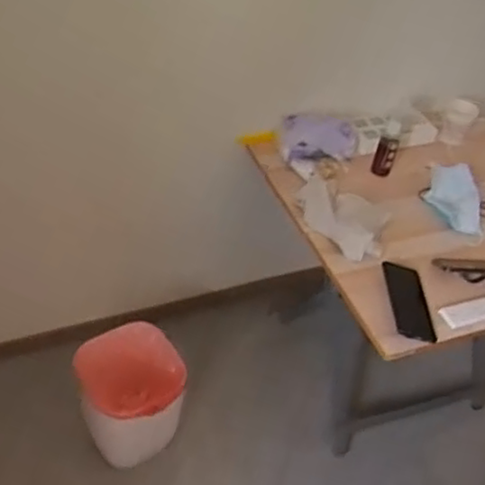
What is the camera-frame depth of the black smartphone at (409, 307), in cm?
118.1
